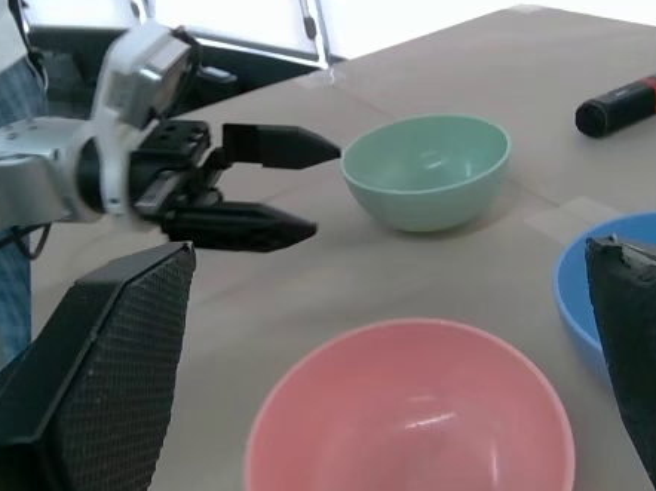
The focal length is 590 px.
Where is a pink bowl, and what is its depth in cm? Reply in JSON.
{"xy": [416, 433], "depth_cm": 29.4}
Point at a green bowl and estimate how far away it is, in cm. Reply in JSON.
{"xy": [423, 174], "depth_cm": 50.0}
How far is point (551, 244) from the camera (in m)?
0.404
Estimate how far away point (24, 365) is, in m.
0.063
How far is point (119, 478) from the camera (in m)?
0.069
